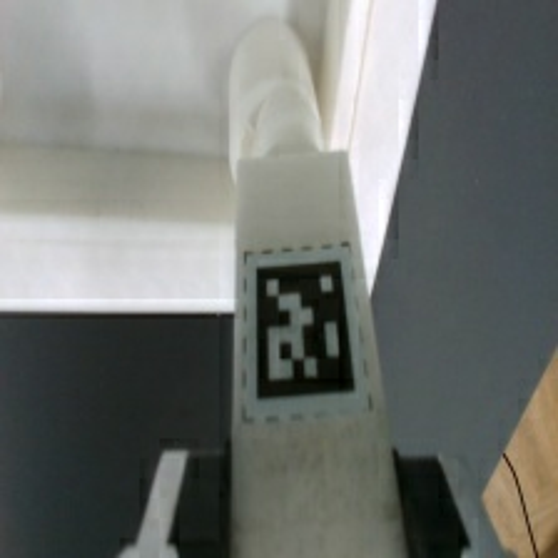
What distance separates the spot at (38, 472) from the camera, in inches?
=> Approximately 9.2in.
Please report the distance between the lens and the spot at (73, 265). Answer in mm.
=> 146mm, roughly.
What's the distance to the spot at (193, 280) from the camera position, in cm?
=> 15.5cm from the camera.
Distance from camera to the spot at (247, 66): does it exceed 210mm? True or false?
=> false
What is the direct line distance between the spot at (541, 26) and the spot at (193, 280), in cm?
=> Around 15.4cm, point to point.
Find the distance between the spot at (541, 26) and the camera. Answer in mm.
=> Depth: 162mm.
